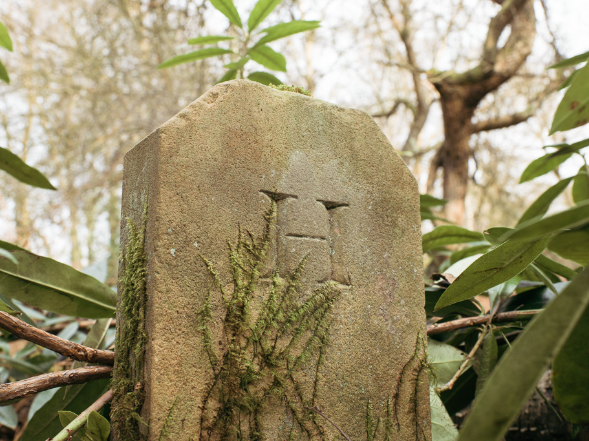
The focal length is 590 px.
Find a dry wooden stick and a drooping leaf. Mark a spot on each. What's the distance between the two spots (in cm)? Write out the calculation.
Dry wooden stick: pixel (481, 321), depth: about 73.3 cm
Drooping leaf: pixel (492, 270), depth: about 57.1 cm
Offset in the image plane: about 8.6 cm
Depth offset = 73.3 - 57.1 = 16.2 cm
Straight-line distance = sqrt(offset in the image plane^2 + depth offset^2) = sqrt(8.6^2 + 16.2^2) = 18.3 cm
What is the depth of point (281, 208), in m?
0.597
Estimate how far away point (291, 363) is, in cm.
57.4
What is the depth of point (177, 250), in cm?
53.7
